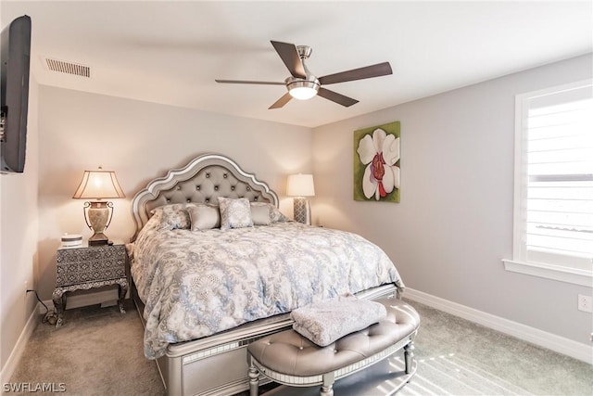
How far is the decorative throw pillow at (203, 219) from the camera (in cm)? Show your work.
Edge pixels: (189, 217), (220, 217)
Real span ≈ 32.9 cm
Apparent span = 220 − 189 = 31 px
Focal length ≈ 290 px
Distance = focal length × real span ÷ apparent span = 290 × 32.9 ÷ 31 = 307.8 cm
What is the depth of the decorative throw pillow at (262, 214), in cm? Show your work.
Edge pixels: (261, 203), (261, 225)
Real span ≈ 26.7 cm
Apparent span = 225 − 203 = 22 px
Distance = focal length × real span ÷ apparent span = 290 × 26.7 ÷ 22 = 352.0 cm
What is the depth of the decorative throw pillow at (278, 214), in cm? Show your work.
Edge pixels: (271, 220), (291, 220)
Real span ≈ 25.0 cm
Apparent span = 291 − 271 = 20 px
Distance = focal length × real span ÷ apparent span = 290 × 25.0 ÷ 20 = 362.5 cm
